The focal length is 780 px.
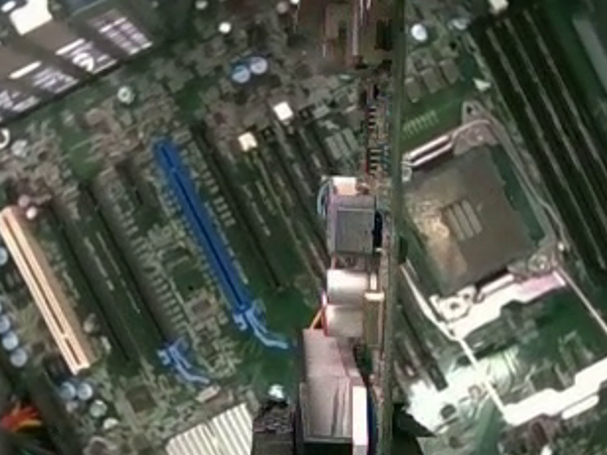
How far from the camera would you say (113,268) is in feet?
1.252

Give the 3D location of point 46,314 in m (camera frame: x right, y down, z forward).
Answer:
(-0.122, 0.041, 0.370)

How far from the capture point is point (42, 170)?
0.379 metres

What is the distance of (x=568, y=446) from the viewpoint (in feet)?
1.281

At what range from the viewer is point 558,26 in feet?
1.235

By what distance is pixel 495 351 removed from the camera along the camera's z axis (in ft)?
1.265

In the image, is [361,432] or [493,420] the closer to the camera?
[361,432]

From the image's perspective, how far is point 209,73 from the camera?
37.7 cm

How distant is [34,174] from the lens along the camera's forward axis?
37.9 cm

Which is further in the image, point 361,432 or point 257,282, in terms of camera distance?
point 257,282

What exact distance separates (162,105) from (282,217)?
0.265 ft

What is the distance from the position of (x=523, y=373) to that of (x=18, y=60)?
0.273 m

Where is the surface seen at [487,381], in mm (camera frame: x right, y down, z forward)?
(90, 75, 385)

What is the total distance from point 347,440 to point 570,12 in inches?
12.23

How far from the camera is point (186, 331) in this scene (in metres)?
0.384

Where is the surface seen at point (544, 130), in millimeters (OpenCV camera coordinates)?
(118, -47, 379)

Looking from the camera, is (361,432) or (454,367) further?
(454,367)

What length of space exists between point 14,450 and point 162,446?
75 mm

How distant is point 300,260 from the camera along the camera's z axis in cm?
38.1

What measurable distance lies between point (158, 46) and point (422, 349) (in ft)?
0.644

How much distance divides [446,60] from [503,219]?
0.272 ft
